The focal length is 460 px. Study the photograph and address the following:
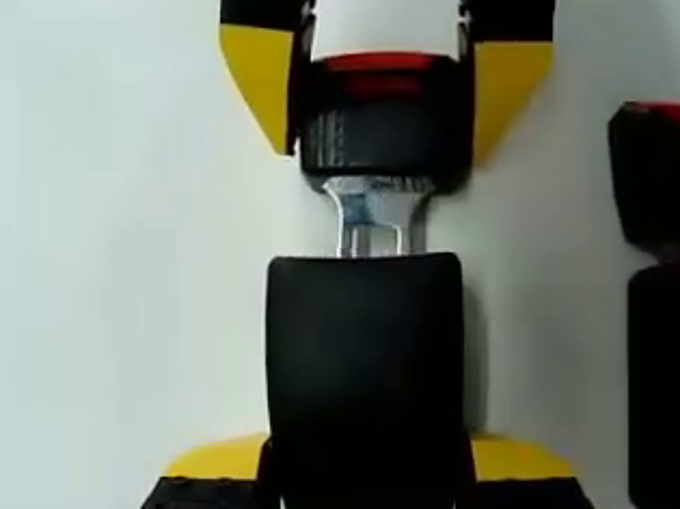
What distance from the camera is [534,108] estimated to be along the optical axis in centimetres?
15.3

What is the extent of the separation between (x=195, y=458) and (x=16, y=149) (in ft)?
0.679

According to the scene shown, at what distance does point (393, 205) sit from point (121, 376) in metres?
0.121

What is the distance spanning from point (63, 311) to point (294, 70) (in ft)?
0.460

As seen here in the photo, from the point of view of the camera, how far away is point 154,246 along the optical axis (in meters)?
0.168

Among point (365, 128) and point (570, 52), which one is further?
point (570, 52)

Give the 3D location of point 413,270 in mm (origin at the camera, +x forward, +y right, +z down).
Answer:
(107, 17, 4)

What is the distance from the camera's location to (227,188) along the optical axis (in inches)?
6.61

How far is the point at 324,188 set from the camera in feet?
0.477

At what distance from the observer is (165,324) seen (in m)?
0.160

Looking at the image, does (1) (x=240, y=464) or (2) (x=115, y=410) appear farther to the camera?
(2) (x=115, y=410)

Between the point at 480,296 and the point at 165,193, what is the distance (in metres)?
0.125

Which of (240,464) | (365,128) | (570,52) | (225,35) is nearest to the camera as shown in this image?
(240,464)

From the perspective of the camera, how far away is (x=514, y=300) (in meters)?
0.140

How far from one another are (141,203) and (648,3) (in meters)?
0.247

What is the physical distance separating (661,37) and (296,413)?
8.18 inches

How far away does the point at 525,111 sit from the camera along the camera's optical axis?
15.3cm

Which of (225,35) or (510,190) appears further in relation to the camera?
(510,190)

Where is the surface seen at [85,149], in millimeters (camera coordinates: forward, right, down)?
(188, -121, -47)

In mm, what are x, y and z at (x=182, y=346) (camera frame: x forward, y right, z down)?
(157, -57, 34)

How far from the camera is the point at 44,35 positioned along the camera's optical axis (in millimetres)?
222

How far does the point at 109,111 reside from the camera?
19.0 centimetres

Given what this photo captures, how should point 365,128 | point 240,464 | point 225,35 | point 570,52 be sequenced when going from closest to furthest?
point 240,464 < point 225,35 < point 365,128 < point 570,52
